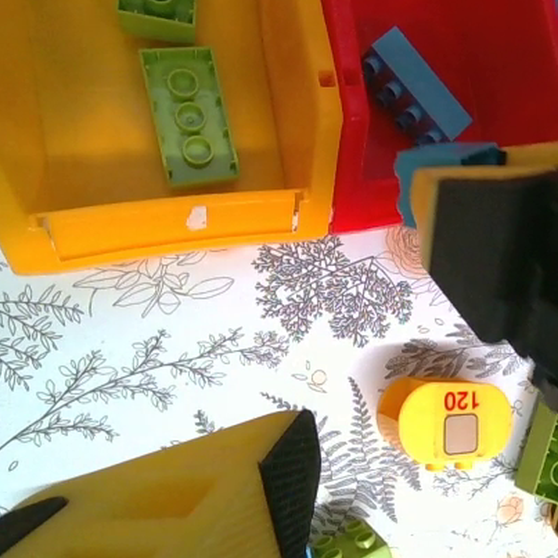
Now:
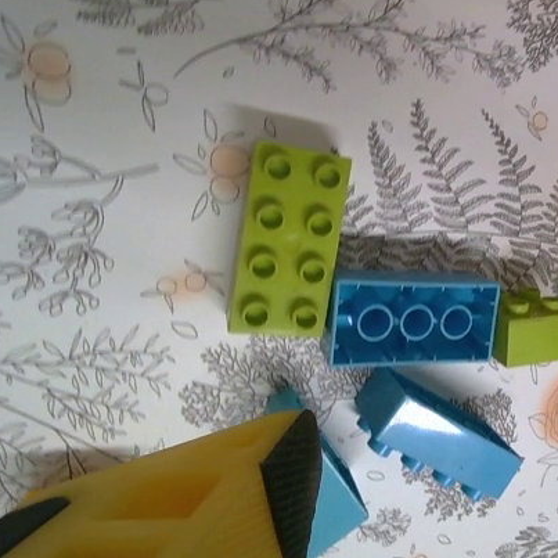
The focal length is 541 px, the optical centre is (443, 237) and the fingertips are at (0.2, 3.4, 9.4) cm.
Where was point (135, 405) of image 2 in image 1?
out of view
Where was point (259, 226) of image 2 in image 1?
out of view
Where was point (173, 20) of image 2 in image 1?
out of view
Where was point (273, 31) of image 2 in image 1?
[47, 414]
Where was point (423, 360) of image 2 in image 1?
out of view
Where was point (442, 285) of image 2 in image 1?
out of view
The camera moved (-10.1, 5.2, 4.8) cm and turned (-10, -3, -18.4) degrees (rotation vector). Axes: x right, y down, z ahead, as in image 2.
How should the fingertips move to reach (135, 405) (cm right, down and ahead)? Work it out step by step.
Same point in image 1: out of view, so can't triangulate
Depth by eye ~ 18.5 cm
Right of the camera ~ -10.7 cm
Down from the camera ~ 5.8 cm
Offset = (right, down, depth) - fingertips = (-10.7, 5.8, 18.5) - (0.2, 3.4, 9.4) = (-10.9, 2.4, 9.1) cm
Would closing now pinch that exact spot? no
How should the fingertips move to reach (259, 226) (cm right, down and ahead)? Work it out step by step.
Same point in image 1: out of view, so can't triangulate
Depth by eye ~ 17.0 cm
Right of the camera = (x - centre x) * depth / focal length = (259 - 443) * 17.0 / 541 = -5.8 cm
Down from the camera = (y - centre y) * depth / focal length = (226 - 237) * 17.0 / 541 = -0.3 cm
Offset = (right, down, depth) - fingertips = (-5.8, -0.3, 17.0) - (0.2, 3.4, 9.4) = (-6.0, -3.7, 7.6) cm
Would closing now pinch that exact spot? no
